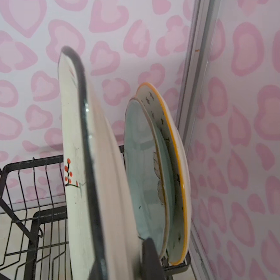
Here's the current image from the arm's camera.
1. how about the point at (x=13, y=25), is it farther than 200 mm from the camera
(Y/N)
Y.
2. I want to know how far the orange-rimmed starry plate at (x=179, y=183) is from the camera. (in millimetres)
195
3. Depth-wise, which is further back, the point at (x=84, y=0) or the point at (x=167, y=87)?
point at (x=167, y=87)
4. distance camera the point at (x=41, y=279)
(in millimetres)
465
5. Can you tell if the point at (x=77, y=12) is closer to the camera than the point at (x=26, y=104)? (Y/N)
Y.
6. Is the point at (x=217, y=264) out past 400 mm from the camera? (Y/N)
Y.
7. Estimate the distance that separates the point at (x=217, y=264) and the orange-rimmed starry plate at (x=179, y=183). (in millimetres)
420
